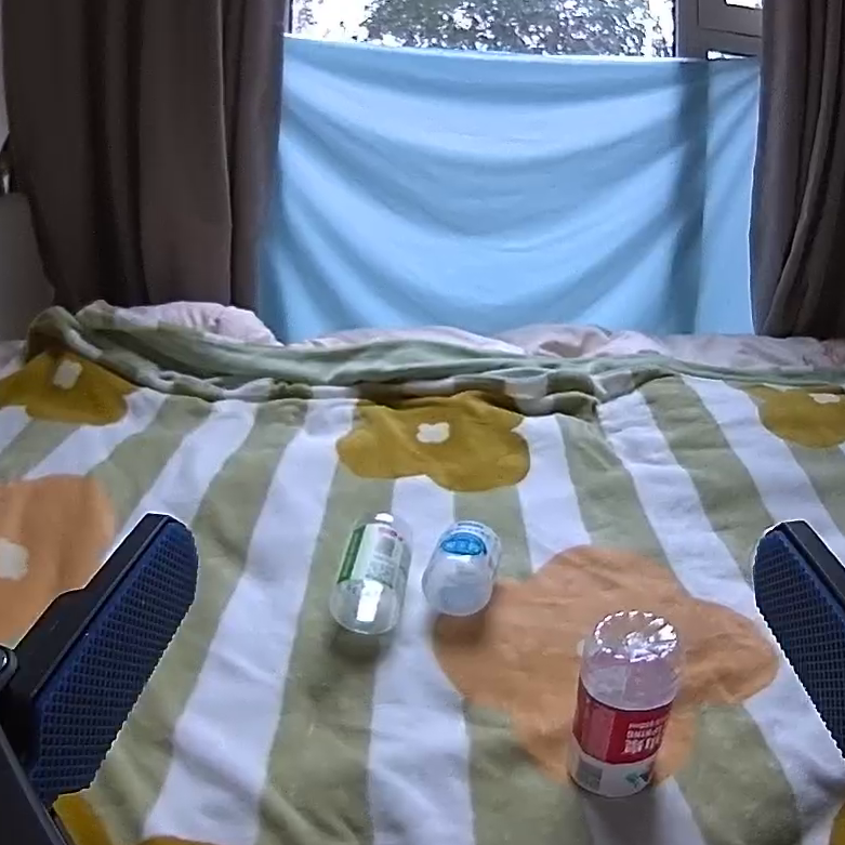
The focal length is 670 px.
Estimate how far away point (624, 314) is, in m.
1.447
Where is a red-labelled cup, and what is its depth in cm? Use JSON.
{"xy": [625, 705], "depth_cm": 34.1}
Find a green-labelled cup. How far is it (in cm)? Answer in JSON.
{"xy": [373, 573], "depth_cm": 51.2}
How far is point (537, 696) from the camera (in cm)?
45.3
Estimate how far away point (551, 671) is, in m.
0.481
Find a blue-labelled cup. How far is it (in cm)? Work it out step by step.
Location: (463, 568)
Endpoints: (428, 563), (495, 577)
Span in pixels = sqrt((495 - 428)**2 + (577 - 563)**2) = 68 px
Actual span ~ 5.8 cm
Distance from the camera = focal length * actual span / span in pixels = 670 * 5.8 / 68 = 57.1 cm
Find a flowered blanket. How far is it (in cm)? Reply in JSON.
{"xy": [220, 752], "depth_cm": 37.0}
